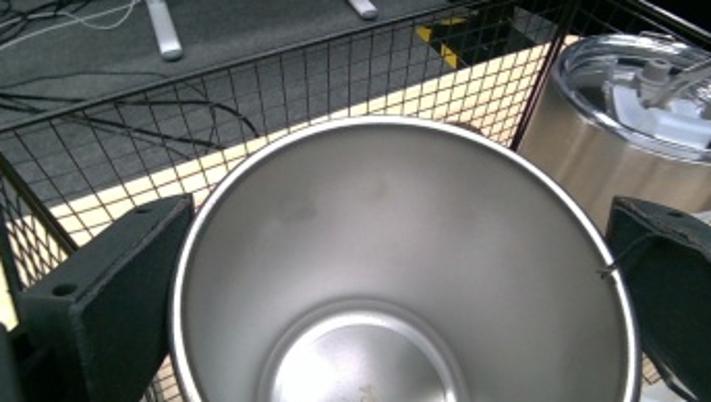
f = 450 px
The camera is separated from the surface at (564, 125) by 17.6 centimetres.
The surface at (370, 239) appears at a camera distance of 11.6 centimetres.
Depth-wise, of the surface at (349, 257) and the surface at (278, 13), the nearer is the surface at (349, 257).
